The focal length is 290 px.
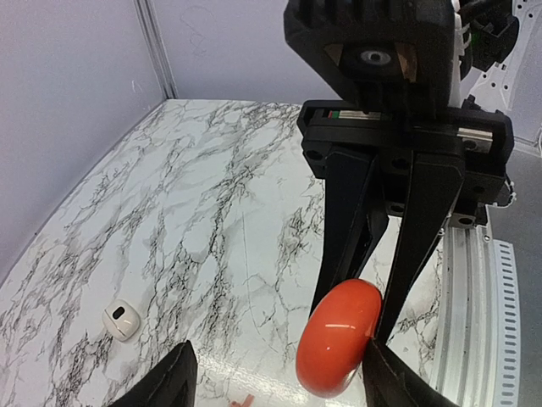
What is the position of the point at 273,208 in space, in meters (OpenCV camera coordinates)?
(-0.003, -0.002, 0.426)

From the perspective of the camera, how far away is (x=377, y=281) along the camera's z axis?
328mm

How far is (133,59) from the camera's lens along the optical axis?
62.6cm

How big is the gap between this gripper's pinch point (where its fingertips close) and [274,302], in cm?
24.2

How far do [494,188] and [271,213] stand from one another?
1.086 feet

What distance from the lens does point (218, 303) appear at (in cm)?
33.4

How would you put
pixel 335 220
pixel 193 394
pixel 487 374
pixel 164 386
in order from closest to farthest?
pixel 164 386 → pixel 193 394 → pixel 335 220 → pixel 487 374

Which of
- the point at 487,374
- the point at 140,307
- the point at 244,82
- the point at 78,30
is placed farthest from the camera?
the point at 244,82

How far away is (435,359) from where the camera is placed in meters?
0.254

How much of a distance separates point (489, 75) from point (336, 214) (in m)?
0.369

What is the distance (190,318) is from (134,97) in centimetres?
62.3

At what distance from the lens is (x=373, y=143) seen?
0.357 feet

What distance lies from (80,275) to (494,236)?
648 mm

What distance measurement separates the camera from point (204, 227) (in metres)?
0.415

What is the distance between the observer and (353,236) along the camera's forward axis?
113mm

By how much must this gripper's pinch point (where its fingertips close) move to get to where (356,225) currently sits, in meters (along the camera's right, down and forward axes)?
(0.031, -0.047, 0.018)

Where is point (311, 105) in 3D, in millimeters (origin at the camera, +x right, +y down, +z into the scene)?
(17, -50, 131)

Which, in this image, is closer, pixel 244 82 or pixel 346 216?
pixel 346 216

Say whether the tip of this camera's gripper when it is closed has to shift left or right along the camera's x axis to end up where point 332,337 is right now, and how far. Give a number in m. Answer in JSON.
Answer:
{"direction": "right", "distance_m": 0.018}

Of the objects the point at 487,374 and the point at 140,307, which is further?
the point at 140,307

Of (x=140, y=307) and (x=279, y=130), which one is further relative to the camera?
(x=279, y=130)

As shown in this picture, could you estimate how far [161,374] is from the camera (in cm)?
6.8

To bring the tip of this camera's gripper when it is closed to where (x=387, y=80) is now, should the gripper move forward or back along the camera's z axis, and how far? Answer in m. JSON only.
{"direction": "back", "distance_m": 0.029}

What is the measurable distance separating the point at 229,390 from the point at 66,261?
1.162 ft

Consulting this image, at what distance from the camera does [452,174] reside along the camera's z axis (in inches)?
3.56

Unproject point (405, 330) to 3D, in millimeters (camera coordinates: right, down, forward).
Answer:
(146, 137, 283)

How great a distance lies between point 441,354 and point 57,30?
0.855 meters
